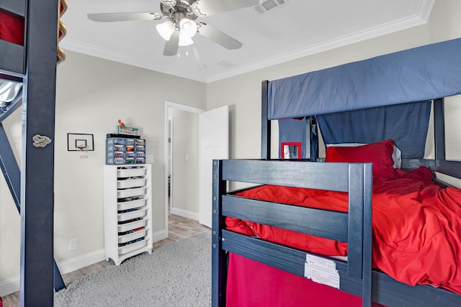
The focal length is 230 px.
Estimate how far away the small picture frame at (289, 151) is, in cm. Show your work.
Edges: (280, 150), (301, 150)
Real size ≈ 26.3 cm
Size in pixels = 301 - 280 = 21 px
Distance from the camera = focal length × real size / size in pixels = 230 × 26.3 / 21 = 288.0 cm
